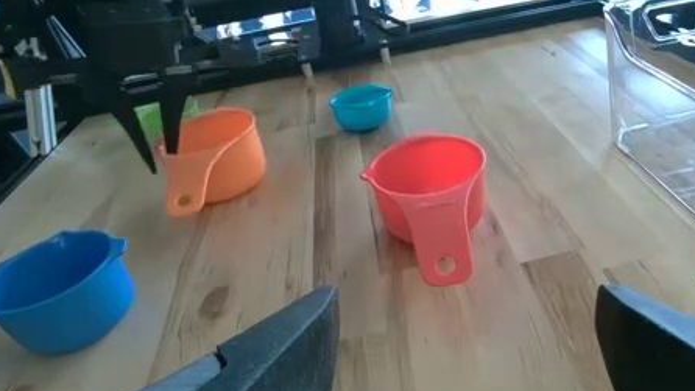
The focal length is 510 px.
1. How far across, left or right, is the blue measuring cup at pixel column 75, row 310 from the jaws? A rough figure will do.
21 centimeters left.
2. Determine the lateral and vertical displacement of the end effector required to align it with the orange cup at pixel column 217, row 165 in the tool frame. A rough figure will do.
18 centimeters left; 5 centimeters down.
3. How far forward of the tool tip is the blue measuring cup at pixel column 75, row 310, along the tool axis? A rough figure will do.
16 centimeters.
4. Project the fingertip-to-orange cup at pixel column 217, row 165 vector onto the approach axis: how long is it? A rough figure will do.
30 centimeters.
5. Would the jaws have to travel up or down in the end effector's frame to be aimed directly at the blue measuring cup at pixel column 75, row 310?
Down.
